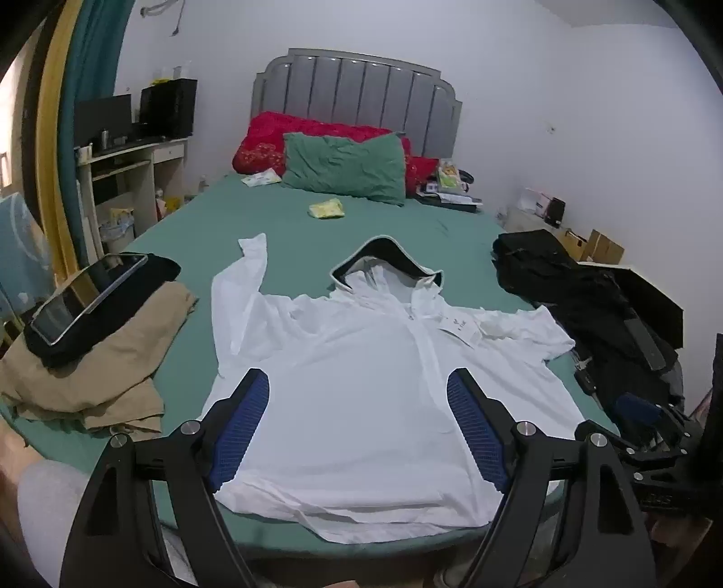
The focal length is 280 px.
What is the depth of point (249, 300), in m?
0.475
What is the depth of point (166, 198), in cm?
156.3
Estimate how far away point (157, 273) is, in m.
0.392
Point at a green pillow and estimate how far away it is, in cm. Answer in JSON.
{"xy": [370, 170], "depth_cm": 117.7}
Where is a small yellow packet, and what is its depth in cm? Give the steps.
Pixel: (330, 209)
Edge pixels: (309, 211), (342, 207)
Apparent size = sqrt((342 - 309)^2 + (211 - 207)^2) = 33 px
Physical size ≈ 11.4 cm
Distance = focal length * physical size / apparent size = 280 * 11.4 / 33 = 96.7 cm
